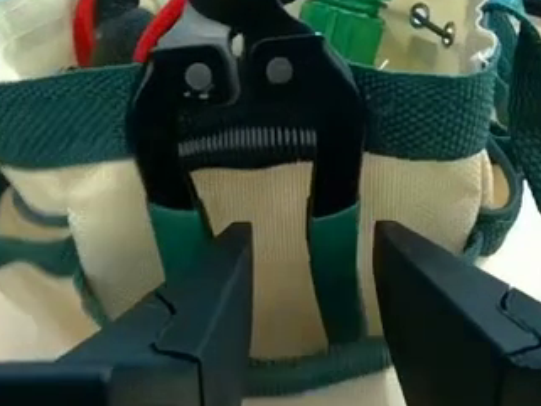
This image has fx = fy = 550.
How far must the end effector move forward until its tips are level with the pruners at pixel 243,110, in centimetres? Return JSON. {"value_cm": 0.6}
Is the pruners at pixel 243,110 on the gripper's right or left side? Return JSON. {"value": "left"}
